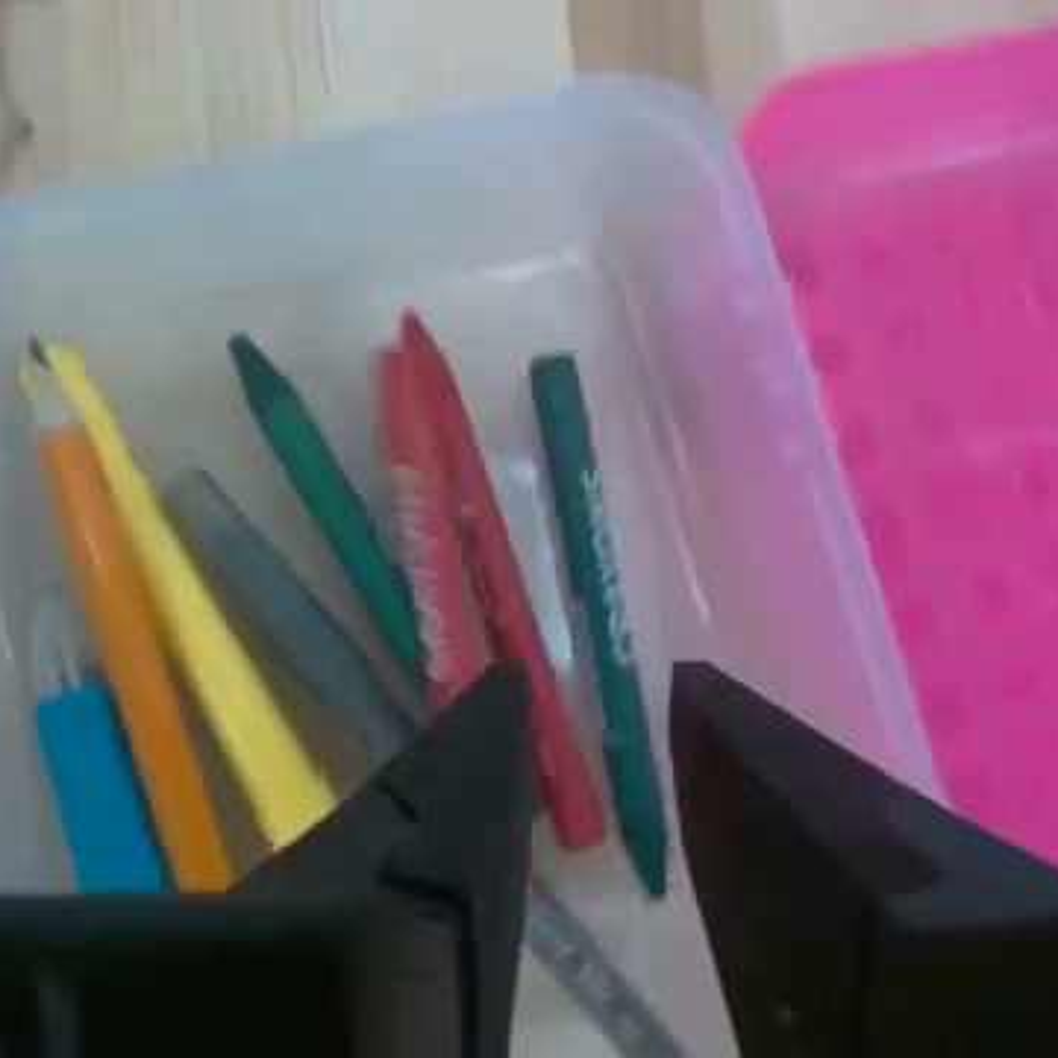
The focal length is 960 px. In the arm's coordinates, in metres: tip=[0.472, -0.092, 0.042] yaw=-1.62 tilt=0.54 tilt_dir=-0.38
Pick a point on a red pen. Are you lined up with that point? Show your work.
Red pen: at (571, 797)
Where the gripper would land: (517, 691)
Error right in the image: about 0.007 m
Error up in the image: about -0.017 m
Image right, in the arm's axes = (cos(yaw), sin(yaw)) = (cos(-1.62), sin(-1.62)) = (-0.049, -0.999)
Image up, in the arm's axes = (-sin(yaw), cos(yaw)) = (0.999, -0.049)
Move = error right * image right + error up * image up = 0.007 * (-0.049, -0.999) + (-0.017) * (0.999, -0.049) = (-0.017, -0.006) m
Target = tip + move = (0.472, -0.092) + (-0.017, -0.006) = (0.455, -0.098) m
Distance to move = sqrt((-0.017)^2 + (-0.006)^2) = 0.018 m
Lined up (within 0.02 m)? 0.018 < 0.02, so yes
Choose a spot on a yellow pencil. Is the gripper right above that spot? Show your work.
Yellow pencil: at (289, 792)
Where the gripper would land: (517, 691)
Error right in the image: about -0.036 m
Error up in the image: about -0.014 m
Image right, in the arm's axes = (cos(yaw), sin(yaw)) = (cos(-1.62), sin(-1.62)) = (-0.049, -0.999)
Image up, in the arm's axes = (-sin(yaw), cos(yaw)) = (0.999, -0.049)
Move = error right * image right + error up * image up = -0.036 * (-0.049, -0.999) + (-0.014) * (0.999, -0.049) = (-0.012, 0.037) m
Target = tip + move = (0.472, -0.092) + (-0.012, 0.037) = (0.460, -0.055) m
Distance to move = sqrt((-0.012)^2 + 0.037^2) = 0.039 m
Lined up (within 0.02 m)? 0.039 >= 0.02, so no
